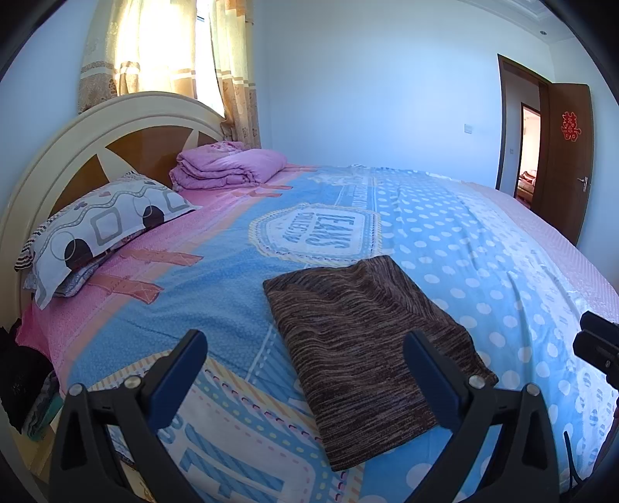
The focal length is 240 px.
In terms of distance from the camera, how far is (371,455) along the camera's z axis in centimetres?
14.3

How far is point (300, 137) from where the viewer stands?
215.3cm

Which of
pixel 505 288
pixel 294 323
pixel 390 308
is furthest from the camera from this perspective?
pixel 505 288

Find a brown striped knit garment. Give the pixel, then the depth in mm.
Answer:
[368,341], 243 mm

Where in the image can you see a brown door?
(561, 163)

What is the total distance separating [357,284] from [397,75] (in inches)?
92.39

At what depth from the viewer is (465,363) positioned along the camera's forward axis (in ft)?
0.678

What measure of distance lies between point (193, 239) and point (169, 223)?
0.571 ft

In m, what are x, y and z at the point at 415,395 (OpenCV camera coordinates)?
(0.110, 0.128, 0.185)

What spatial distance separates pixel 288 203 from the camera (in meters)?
0.731

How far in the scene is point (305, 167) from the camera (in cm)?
138.8

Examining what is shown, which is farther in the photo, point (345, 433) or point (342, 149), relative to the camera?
point (342, 149)

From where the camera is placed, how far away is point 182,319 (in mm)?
296

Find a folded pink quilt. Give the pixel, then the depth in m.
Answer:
(228,165), 0.951 m

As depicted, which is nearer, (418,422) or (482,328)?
(418,422)

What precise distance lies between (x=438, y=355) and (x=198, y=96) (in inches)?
60.89

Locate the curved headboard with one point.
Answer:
[77,155]

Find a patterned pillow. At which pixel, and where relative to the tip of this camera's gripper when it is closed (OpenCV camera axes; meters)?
[101, 228], offset (-0.478, -0.118, 0.277)

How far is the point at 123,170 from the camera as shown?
713 millimetres

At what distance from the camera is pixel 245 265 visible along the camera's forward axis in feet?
1.375

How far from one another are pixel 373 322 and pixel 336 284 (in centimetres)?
7.5

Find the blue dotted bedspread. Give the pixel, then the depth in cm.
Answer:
(484, 248), 46.1 cm

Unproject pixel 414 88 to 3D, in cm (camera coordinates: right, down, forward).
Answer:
(106.4, -166.9, 159.6)
